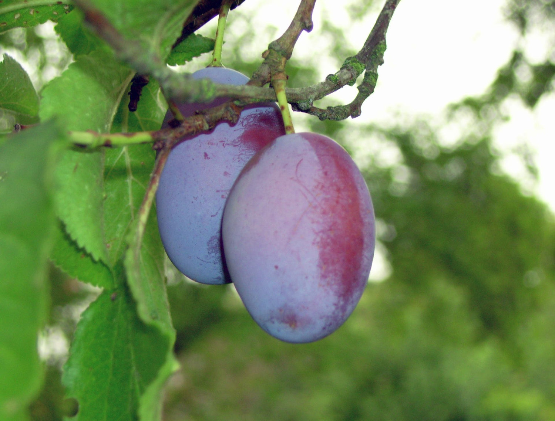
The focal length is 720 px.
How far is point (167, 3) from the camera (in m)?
0.12
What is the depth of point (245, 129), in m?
0.16
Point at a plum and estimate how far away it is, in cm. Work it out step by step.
Pixel: (207, 180)
Endpoints: (179, 270), (242, 75)
Size in the image = √((242 - 179)² + (270 - 75)²) = 205 px
Actual size ≈ 4.5 cm
Distance = focal length × actual size / size in the image = 720 × 4.5 / 205 = 15.8 cm
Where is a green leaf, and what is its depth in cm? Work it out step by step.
Pixel: (85, 168)
Endpoints: (81, 246), (91, 53)
Size in the image = √((91 - 81)² + (246 - 53)²) = 193 px
Actual size ≈ 3.7 cm
Distance = focal length × actual size / size in the image = 720 × 3.7 / 193 = 13.8 cm
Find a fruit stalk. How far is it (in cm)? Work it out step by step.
Pixel: (283, 101)
Endpoints: (277, 75), (290, 133)
Size in the image = √((290 - 277)² + (133 - 75)²) = 59 px
Actual size ≈ 1.2 cm
Distance = focal length × actual size / size in the image = 720 × 1.2 / 59 = 14.6 cm
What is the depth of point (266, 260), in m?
0.14
